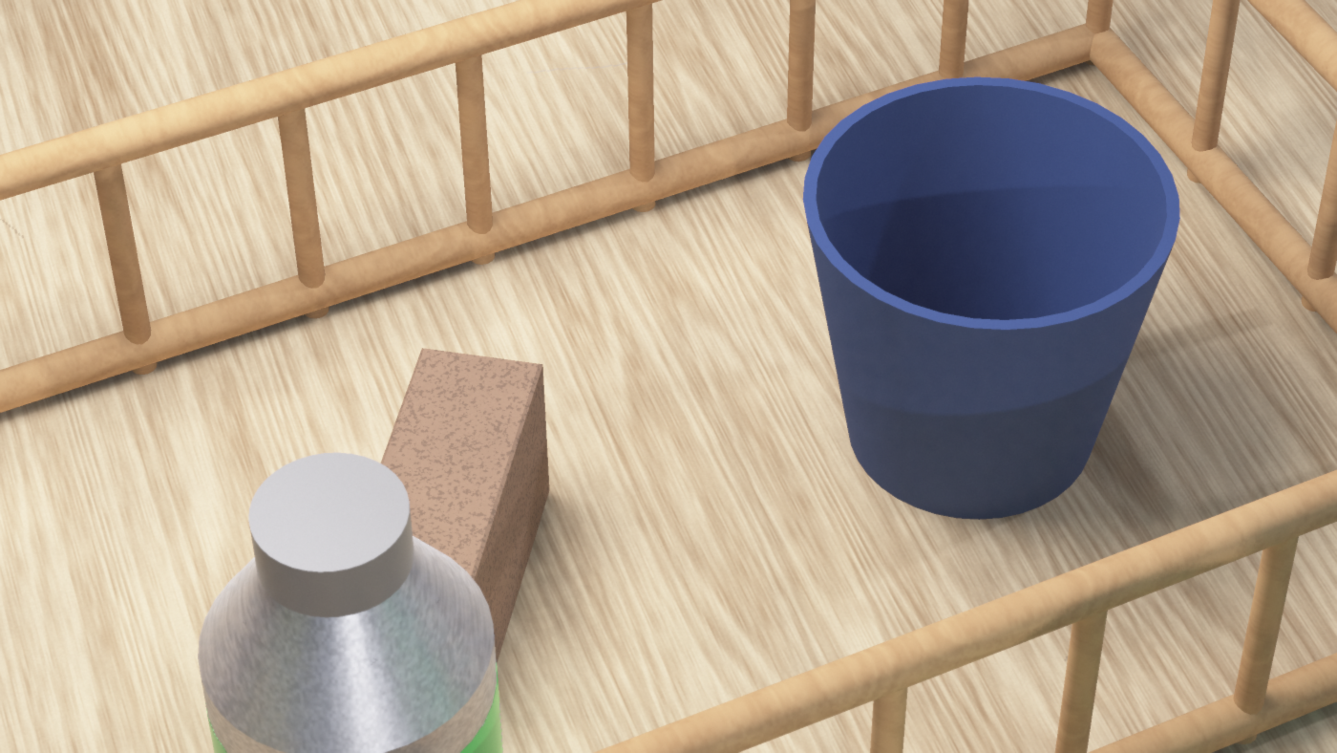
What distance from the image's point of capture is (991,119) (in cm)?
73.1

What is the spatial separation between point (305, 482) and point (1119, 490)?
9.55 inches

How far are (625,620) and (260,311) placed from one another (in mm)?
133

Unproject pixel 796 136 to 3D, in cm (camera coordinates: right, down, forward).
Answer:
(3.4, -6.4, 81.5)

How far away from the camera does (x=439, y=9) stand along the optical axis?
2.856 ft

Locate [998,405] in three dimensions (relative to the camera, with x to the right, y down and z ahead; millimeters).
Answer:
(75, 7, 692)

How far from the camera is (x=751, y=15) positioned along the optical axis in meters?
0.867

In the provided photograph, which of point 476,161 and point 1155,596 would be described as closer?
point 1155,596

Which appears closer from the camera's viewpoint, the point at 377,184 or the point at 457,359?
the point at 457,359

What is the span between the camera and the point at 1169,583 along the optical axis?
621 mm

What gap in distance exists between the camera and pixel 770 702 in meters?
0.593

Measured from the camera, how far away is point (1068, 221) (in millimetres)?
738

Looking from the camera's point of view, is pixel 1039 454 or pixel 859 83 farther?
pixel 859 83

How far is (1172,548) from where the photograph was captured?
620 millimetres

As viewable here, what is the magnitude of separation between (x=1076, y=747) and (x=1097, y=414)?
0.097m

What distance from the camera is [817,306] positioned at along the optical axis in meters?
0.783

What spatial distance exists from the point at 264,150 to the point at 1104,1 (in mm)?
234

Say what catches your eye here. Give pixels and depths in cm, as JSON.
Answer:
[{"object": "bottle", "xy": [347, 627], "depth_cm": 56.9}]
